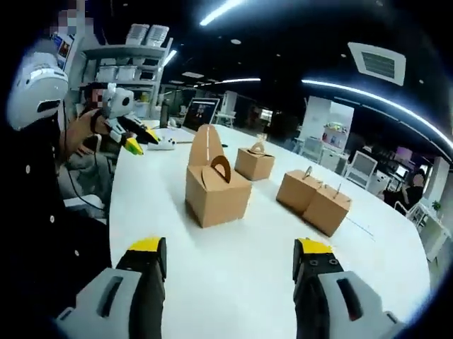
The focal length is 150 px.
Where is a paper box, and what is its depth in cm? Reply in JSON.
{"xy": [217, 191], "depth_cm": 23.5}
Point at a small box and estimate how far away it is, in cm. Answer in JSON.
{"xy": [253, 164], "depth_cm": 46.9}
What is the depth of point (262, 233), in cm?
27.3
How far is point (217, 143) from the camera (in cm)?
31.0
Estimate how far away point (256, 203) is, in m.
0.372
